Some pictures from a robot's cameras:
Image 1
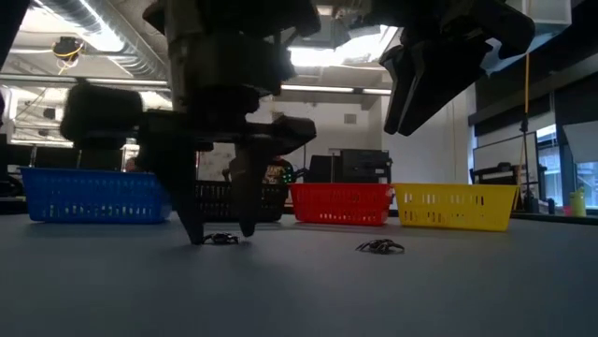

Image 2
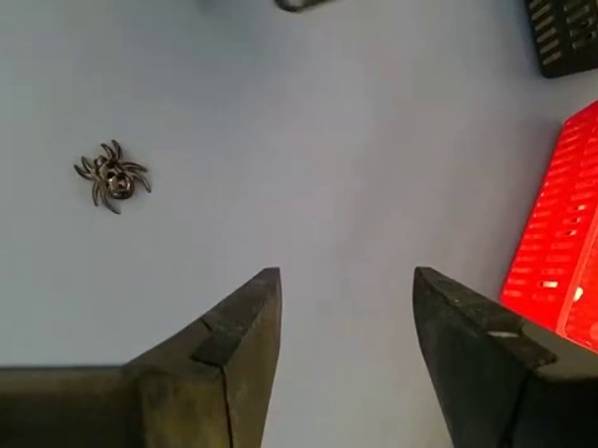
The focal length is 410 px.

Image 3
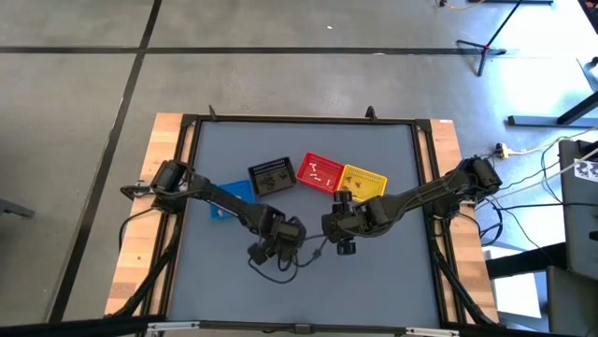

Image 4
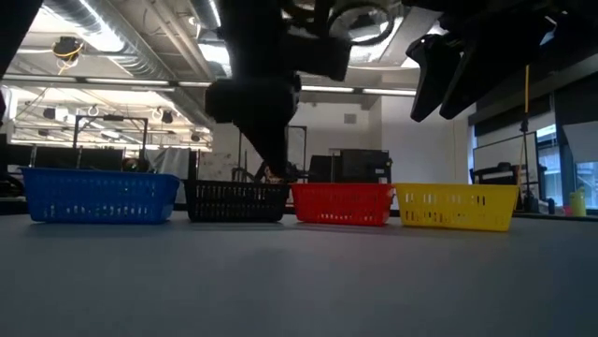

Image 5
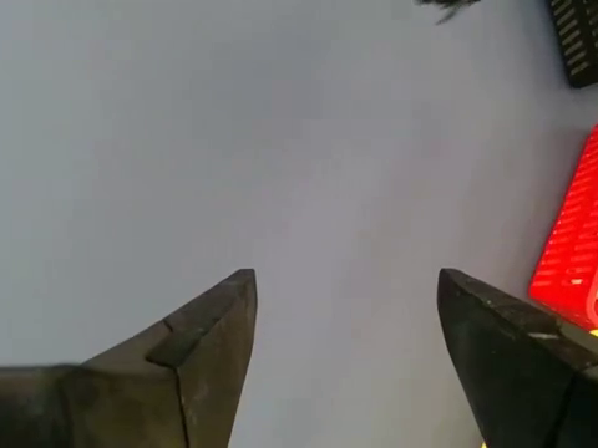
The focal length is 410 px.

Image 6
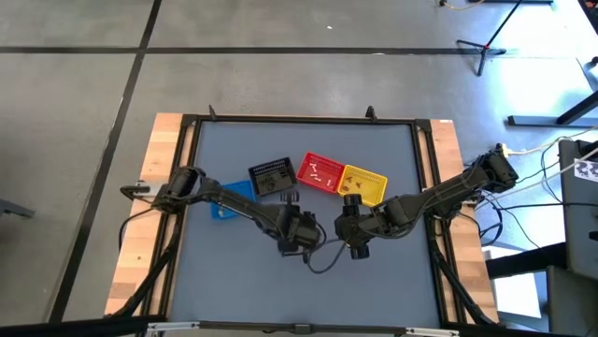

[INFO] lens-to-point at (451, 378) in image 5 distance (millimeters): 226
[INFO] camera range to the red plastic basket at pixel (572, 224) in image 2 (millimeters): 196
